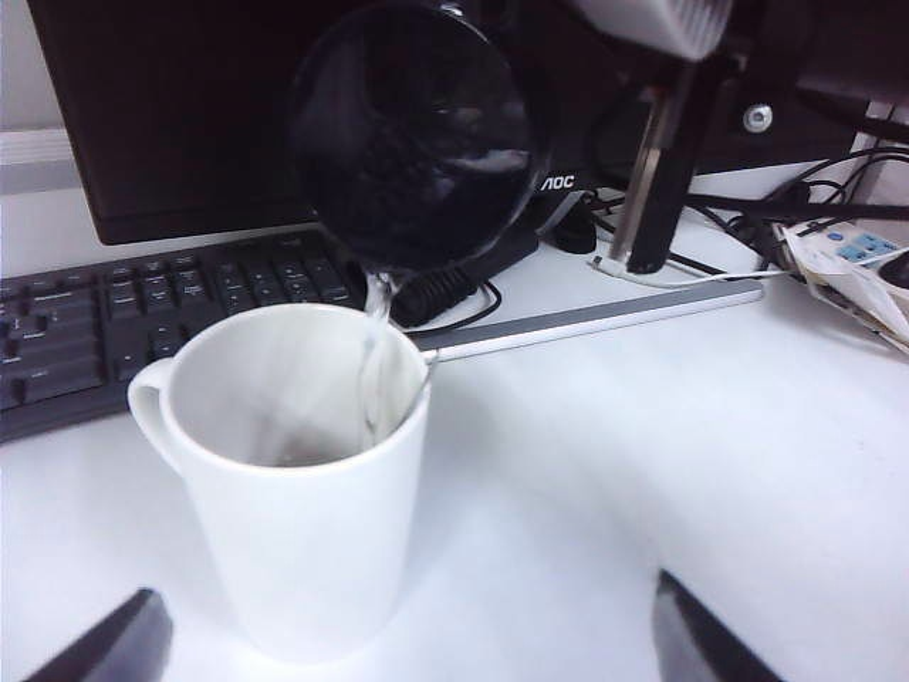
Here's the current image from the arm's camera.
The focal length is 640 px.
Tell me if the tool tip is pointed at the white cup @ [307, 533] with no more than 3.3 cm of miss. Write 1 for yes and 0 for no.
0

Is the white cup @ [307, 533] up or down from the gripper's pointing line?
down

